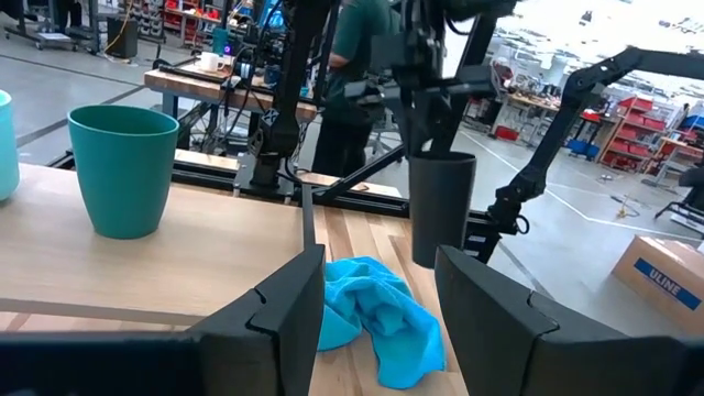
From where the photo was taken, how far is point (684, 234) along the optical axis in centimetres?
432.3

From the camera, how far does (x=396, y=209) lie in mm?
846

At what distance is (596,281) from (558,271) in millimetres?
312

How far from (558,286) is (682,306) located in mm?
830

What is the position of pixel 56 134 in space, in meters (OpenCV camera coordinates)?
(-2.263, -0.504, 2.679)

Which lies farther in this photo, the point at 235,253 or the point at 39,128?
the point at 39,128

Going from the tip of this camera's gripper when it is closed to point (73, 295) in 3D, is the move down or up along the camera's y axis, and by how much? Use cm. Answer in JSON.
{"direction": "down", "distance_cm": 4.7}

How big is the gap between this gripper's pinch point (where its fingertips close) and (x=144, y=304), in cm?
22.3

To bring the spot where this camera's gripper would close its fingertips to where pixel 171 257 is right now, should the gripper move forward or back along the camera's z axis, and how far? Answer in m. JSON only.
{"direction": "forward", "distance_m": 0.195}

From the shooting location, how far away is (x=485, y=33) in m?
0.672

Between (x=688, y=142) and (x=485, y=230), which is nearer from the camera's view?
(x=485, y=230)

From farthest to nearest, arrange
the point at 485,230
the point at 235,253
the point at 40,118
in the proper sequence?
the point at 40,118, the point at 485,230, the point at 235,253

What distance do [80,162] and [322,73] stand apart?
1.615 m

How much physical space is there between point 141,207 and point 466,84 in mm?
362

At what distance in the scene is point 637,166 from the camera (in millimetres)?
5930

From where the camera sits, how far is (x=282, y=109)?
0.710 meters

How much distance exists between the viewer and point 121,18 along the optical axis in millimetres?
4885

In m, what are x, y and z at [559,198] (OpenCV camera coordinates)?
(2.528, -0.031, 4.366)

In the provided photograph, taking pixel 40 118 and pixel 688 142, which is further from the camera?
pixel 688 142

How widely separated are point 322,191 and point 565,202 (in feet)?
14.332

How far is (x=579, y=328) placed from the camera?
0.060 m

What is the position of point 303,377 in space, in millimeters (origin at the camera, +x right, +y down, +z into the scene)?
(-11, 38, 76)

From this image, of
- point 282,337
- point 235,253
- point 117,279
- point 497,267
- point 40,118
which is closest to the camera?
point 282,337

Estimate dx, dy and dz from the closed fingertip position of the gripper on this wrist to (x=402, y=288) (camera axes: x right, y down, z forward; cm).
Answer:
(6.5, 11.9, 45.0)

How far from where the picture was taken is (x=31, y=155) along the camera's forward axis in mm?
2324

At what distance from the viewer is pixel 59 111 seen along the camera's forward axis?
306.0cm

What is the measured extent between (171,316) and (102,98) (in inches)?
169.32
